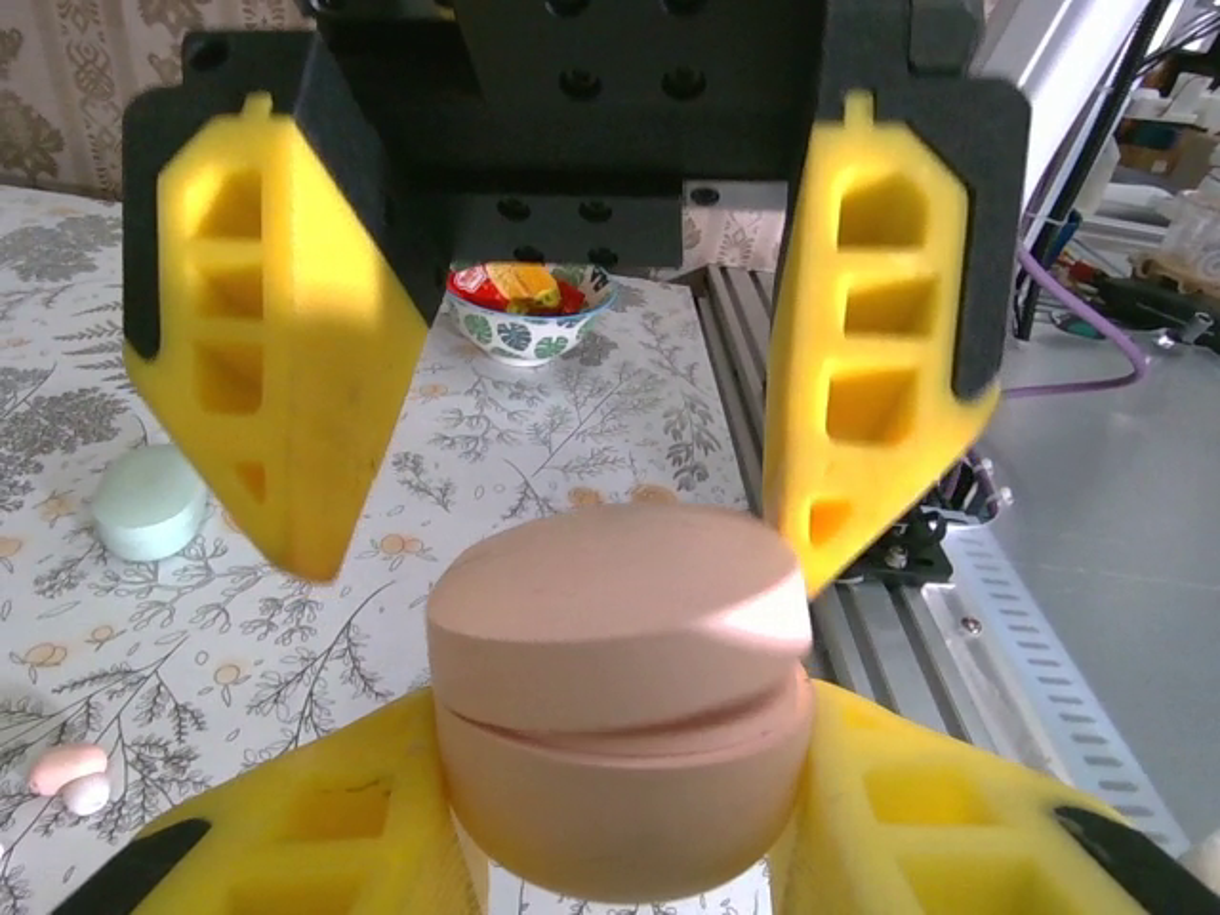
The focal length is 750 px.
**Question:** Figure out whether the earbuds @ (71, 772) or the mint green case @ (151, 500) is nearer the camera.
**Answer:** the earbuds

**Question:** Camera-to-pink charging case @ (620, 715) range?
**Answer:** 61 mm

**Question:** how long is the thing, the earbuds @ (71, 772)
**Answer:** 25 mm

